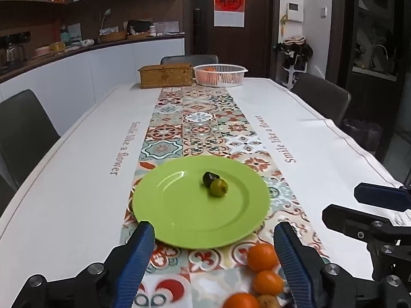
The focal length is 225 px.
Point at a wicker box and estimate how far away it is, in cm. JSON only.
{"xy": [166, 75], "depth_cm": 98.8}
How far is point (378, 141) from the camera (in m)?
1.925
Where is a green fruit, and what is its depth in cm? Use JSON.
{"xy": [218, 187], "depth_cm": 36.2}
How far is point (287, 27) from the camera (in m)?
1.964
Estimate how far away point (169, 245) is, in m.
0.274
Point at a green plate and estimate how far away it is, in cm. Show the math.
Location: (180, 212)
Edge pixels: (131, 202), (270, 202)
Size in pixels = 270 - 131 = 139 px
Real size: about 21.8 cm
Depth = focal length * real size / size in pixels = 225 * 21.8 / 139 = 35.3 cm
